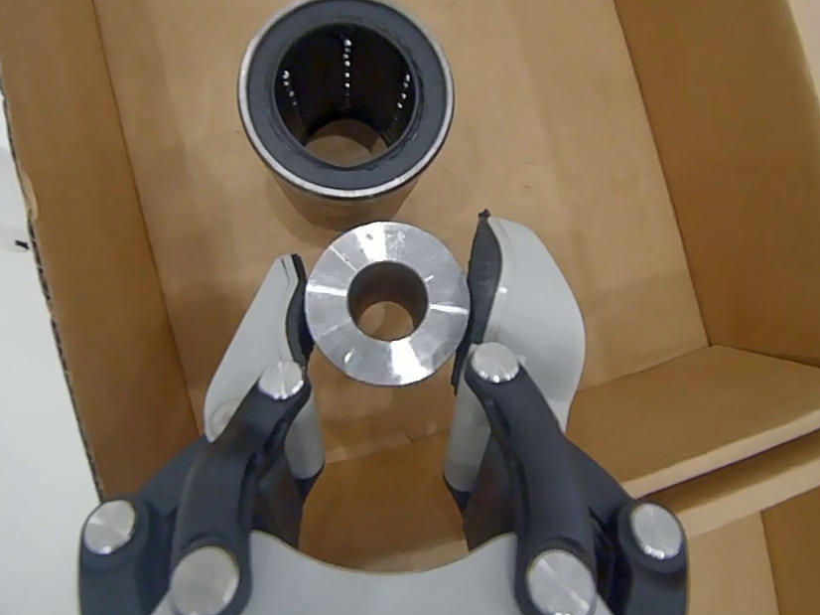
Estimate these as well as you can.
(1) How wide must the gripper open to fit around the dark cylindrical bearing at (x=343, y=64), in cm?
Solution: 5.0 cm.
